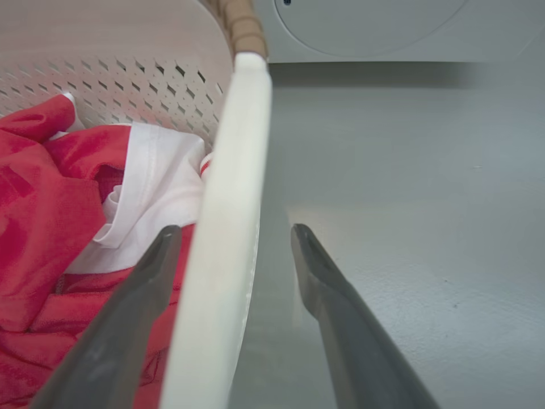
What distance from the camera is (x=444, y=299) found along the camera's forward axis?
245 mm

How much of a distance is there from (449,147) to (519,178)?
6.5cm

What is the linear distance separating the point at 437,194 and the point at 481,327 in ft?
0.392

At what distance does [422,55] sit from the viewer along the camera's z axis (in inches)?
9.07

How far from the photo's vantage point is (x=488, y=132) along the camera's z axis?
294mm

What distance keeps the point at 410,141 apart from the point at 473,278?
0.137 meters

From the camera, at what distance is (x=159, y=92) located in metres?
0.183

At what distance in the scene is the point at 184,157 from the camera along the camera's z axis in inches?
7.22

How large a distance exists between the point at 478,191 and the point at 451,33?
0.464 ft

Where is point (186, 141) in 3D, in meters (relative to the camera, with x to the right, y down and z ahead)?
(-0.059, -0.043, 0.189)

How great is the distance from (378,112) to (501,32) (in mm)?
102

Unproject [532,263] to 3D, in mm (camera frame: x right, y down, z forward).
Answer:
(220, 51, 247)

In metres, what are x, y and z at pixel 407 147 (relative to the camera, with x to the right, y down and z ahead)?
(0.131, -0.055, 0.289)

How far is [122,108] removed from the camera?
19.9 centimetres

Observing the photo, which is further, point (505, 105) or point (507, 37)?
point (505, 105)

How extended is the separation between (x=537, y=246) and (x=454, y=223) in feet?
0.220

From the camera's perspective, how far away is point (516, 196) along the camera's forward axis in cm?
27.0

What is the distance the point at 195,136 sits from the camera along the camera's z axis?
19.6cm

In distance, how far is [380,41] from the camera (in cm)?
22.2

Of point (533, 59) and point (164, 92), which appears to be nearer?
point (164, 92)
